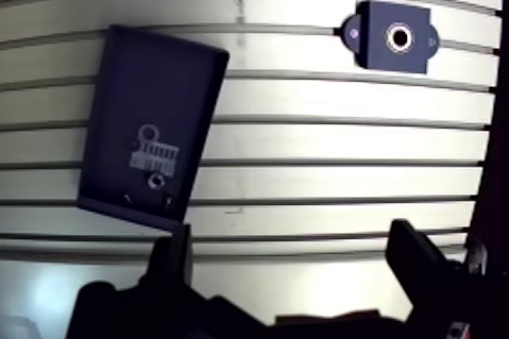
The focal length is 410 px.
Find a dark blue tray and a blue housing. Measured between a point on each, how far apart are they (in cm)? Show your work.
Dark blue tray: at (168, 80), depth ~ 42.2 cm
Blue housing: at (392, 40), depth ~ 38.4 cm
Difference in the image plane ~ 24.1 cm
Depth difference = 42.2 - 38.4 = 3.8 cm
Total distance = sqrt(difference in the image plane**2 + depth difference**2) = sqrt(24.1**2 + 3.8**2) = 24.4 cm
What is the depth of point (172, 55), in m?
0.413
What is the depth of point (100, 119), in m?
0.434
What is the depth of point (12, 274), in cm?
51.2
